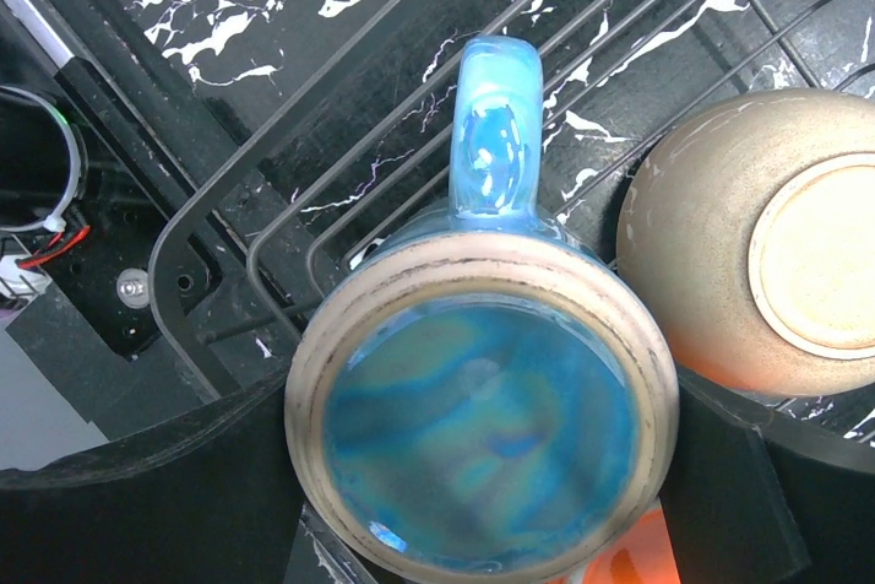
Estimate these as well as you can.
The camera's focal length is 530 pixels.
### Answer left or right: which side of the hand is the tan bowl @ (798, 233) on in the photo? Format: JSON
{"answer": "right"}

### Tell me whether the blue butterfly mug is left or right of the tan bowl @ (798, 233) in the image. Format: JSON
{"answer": "left"}

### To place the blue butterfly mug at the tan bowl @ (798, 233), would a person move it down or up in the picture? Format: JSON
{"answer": "up"}

